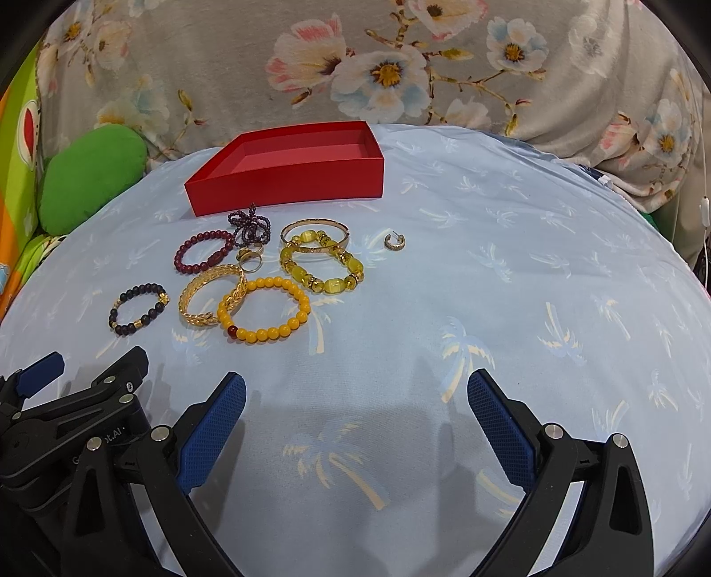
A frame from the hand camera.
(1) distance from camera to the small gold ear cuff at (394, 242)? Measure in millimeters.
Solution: Its depth is about 233 mm.
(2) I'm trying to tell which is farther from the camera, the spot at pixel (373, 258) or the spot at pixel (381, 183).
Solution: The spot at pixel (381, 183) is the farther one.
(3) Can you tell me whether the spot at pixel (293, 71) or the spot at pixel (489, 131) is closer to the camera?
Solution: Closer: the spot at pixel (293, 71)
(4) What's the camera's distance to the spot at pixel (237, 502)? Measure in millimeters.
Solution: About 95 mm.
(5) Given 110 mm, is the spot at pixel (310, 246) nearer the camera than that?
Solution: no
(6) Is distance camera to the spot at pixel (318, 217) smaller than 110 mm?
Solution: no
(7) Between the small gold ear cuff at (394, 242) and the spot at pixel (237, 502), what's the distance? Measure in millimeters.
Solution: My estimate is 220 mm.
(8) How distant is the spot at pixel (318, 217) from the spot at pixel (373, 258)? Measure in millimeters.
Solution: That's roughly 87 mm.
